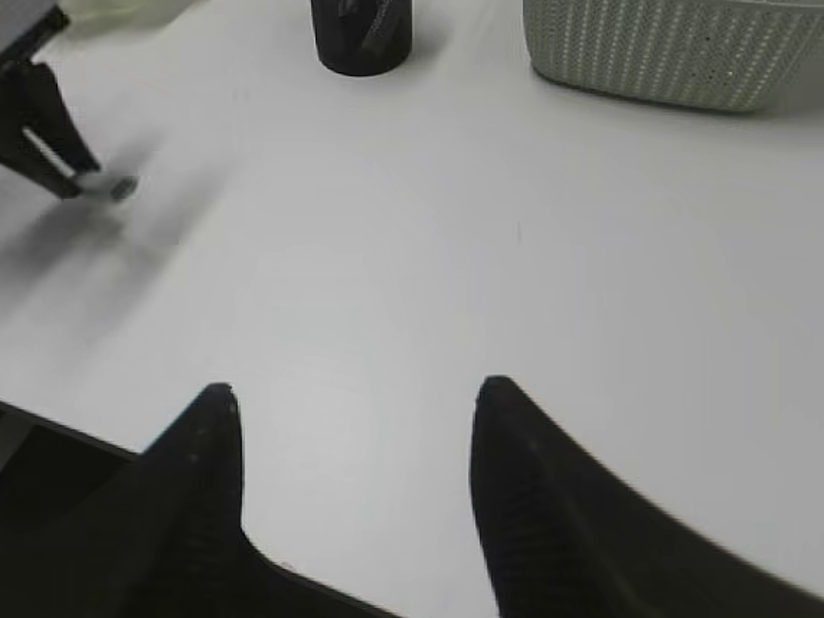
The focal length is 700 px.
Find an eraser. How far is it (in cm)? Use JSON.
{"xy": [105, 187], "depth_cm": 47.8}
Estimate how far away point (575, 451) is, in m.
0.094
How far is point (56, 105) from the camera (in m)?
0.392
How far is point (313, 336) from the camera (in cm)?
39.2
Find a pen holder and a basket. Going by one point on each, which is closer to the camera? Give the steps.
Pen holder: pixel (360, 20), depth ≈ 49.6 cm
Basket: pixel (682, 32), depth ≈ 42.7 cm
Depths: 42.7 < 49.6
Closer to the camera: basket
